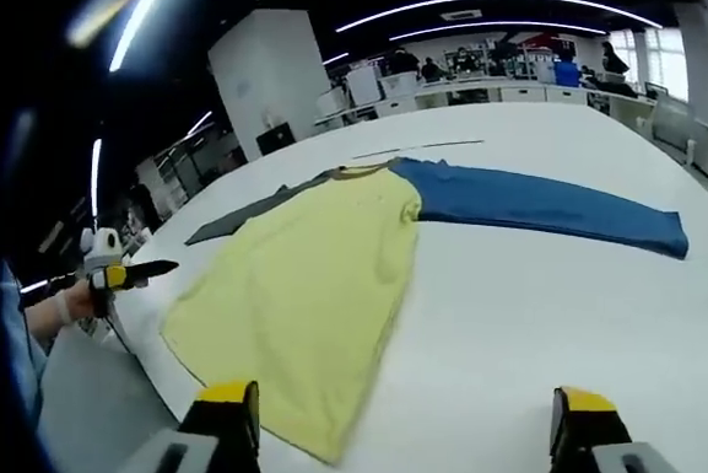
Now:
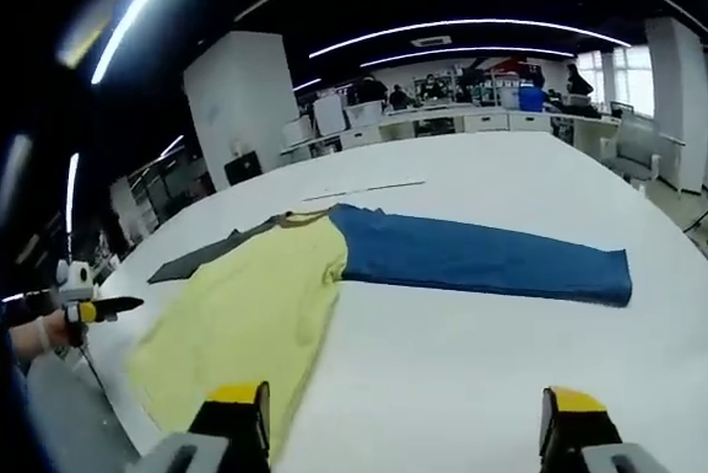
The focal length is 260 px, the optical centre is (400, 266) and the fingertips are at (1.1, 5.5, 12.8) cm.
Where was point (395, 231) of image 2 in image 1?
[463, 180]
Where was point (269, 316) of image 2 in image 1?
[339, 257]
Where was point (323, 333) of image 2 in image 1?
[409, 268]
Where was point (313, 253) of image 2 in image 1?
[378, 201]
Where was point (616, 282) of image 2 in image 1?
[673, 237]
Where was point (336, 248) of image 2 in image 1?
[405, 195]
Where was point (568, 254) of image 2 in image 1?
[629, 209]
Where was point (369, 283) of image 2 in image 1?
[449, 223]
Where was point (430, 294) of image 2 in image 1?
[512, 234]
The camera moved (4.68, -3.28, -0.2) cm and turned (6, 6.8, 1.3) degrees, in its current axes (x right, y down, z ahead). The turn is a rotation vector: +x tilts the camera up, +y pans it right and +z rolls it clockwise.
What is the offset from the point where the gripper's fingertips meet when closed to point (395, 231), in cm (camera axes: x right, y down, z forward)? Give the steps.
Same point in image 1: (463, 180)
Lens distortion: too large to triangulate
Depth ≈ 33.0 cm
Right of the camera = (x − centre x) × depth ÷ focal length = (395 − 400) × 33.0 ÷ 260 = -0.6 cm
Down from the camera = (y − centre y) × depth ÷ focal length = (231 − 266) × 33.0 ÷ 260 = -4.4 cm
From the fingertips = (right, down, depth) − fingertips = (-0.6, -4.4, 33.0) − (1.1, 5.5, 12.8) = (-1.7, -9.9, 20.2) cm
Would closing now pinch that exact spot? no
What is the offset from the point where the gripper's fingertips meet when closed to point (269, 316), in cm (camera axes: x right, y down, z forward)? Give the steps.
Same point in image 1: (339, 257)
Lens distortion: too large to triangulate
Depth ≈ 23.7 cm
Right of the camera ≈ -13.3 cm
Down from the camera ≈ 5.1 cm
From the fingertips = (right, down, depth) − fingertips = (-13.3, 5.1, 23.7) − (1.1, 5.5, 12.8) = (-14.4, -0.4, 10.9) cm
Would closing now pinch that exact spot? no
